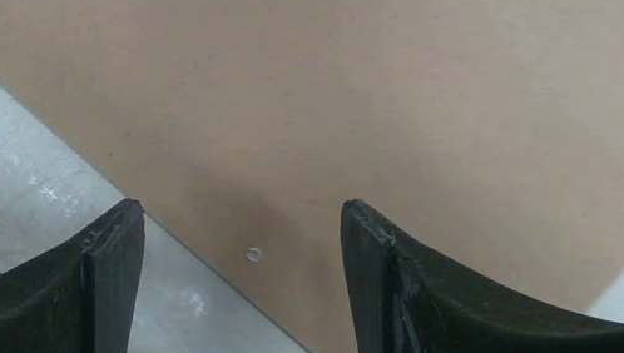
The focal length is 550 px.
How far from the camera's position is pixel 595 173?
0.657 ft

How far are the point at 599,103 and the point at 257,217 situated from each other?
0.124m

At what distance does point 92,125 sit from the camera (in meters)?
0.178

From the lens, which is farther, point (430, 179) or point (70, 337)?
point (430, 179)

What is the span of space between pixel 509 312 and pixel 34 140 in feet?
0.525

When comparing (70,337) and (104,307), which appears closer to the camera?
(70,337)

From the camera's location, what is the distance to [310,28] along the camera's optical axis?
0.183 meters

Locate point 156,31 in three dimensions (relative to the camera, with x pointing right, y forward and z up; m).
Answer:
(-0.053, 0.177, 0.049)

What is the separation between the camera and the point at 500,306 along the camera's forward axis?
0.268 ft

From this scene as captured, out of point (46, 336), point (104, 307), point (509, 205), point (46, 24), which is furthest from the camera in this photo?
point (509, 205)

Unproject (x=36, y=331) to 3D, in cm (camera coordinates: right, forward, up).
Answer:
(-3.8, 7.2, -2.1)

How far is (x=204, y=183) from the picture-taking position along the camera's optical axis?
0.607ft

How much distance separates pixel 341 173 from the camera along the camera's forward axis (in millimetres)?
190

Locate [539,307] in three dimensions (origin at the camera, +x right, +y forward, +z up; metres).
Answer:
(0.032, 0.083, -0.019)

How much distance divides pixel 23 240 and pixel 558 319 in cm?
16.9

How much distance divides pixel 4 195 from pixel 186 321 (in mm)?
77

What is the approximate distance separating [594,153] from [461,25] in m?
0.064

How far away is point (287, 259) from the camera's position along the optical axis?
0.191 meters

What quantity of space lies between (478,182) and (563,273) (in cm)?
4.5

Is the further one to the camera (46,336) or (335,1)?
(335,1)

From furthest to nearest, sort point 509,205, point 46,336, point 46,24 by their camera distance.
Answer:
point 509,205
point 46,24
point 46,336

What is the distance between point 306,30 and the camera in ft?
0.600

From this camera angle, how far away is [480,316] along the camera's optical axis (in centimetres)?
7.6
